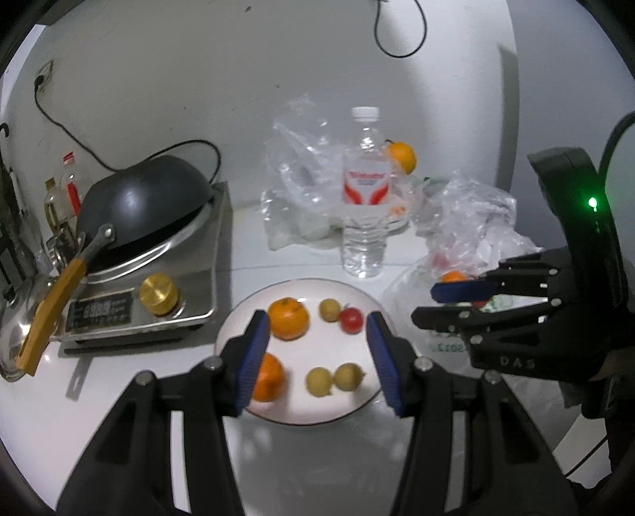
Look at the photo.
Input: Tell me the distance from the viewpoint to pixel (233, 290). Report lengths in centimeters. Roughly is fine. Answer in JSON.
Output: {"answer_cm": 34}
Input: Pixel (492, 105) — depth in centimeters? Roughly is fine. Answer in JSON.
Output: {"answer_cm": 58}
Input: How far off is pixel (113, 210) from whoever took this picture in centimeters? Roughly is fine. Answer in JSON.
Output: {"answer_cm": 26}
Input: How far away does pixel (385, 193) sit from the point where this was shot in centimeters? Roughly is fine. Answer in JSON.
Output: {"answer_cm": 28}
